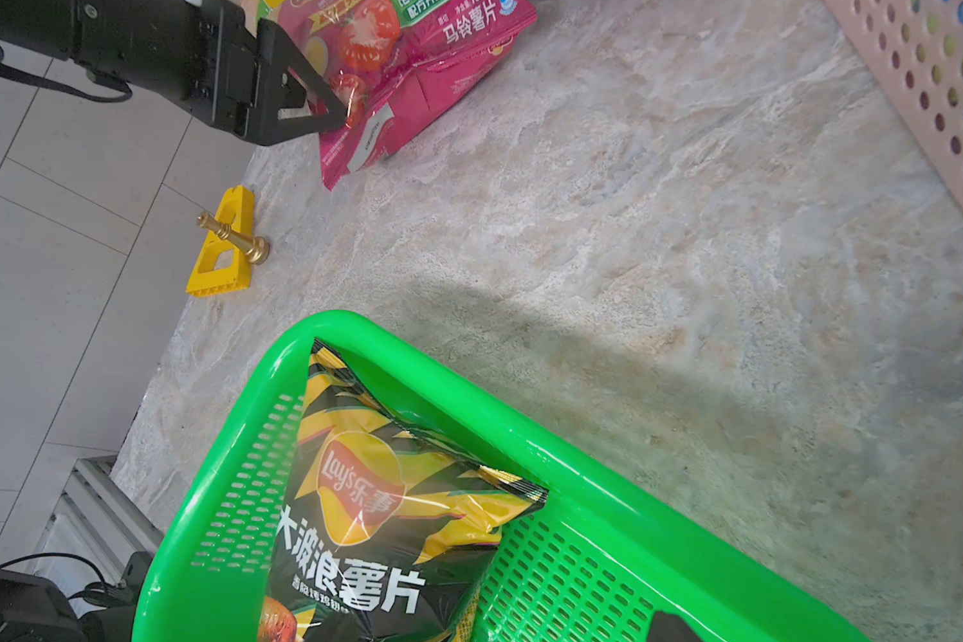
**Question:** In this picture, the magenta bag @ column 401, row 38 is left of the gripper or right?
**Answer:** left

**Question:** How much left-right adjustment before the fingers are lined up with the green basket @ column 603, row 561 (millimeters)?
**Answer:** right 59 mm

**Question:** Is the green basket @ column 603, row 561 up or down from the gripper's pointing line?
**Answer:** down

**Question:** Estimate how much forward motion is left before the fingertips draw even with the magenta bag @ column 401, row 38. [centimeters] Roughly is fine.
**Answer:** about 37 cm

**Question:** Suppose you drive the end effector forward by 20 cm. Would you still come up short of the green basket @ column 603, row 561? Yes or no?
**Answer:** no

